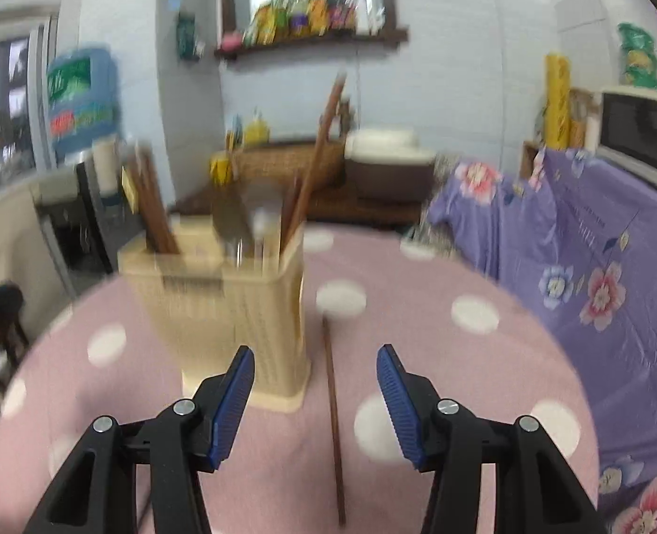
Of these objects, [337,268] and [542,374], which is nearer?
[542,374]

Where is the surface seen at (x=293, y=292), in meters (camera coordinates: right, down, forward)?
(-0.025, 0.018, 0.204)

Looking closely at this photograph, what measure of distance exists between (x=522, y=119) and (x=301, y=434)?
1.288 meters

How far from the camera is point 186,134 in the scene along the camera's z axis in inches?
35.13

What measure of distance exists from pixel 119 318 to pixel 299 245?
0.345 m

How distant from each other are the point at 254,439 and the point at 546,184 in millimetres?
1028

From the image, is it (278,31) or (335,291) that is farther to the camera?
(278,31)

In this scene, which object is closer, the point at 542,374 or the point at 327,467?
the point at 327,467

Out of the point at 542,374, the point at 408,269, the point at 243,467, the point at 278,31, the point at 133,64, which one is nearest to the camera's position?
the point at 243,467

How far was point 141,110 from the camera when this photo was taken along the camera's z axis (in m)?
0.737

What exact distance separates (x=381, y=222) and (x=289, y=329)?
0.623 metres

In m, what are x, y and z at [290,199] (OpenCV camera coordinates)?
(-0.027, -0.048, 0.203)

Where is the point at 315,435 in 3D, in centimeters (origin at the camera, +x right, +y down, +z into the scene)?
(-1.0, 14.5, 22.0)

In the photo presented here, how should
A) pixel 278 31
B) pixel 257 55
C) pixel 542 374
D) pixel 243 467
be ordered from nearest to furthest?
pixel 243 467 < pixel 542 374 < pixel 278 31 < pixel 257 55

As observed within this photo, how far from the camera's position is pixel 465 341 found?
308 mm

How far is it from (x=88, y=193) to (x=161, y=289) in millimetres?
805

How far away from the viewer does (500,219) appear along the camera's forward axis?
2.026ft

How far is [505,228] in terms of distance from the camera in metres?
0.621

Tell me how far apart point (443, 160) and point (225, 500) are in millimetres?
966

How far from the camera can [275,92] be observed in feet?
3.348

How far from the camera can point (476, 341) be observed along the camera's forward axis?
0.307 m

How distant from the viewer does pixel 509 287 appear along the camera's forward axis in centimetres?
62.5

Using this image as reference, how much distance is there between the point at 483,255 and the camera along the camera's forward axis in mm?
638
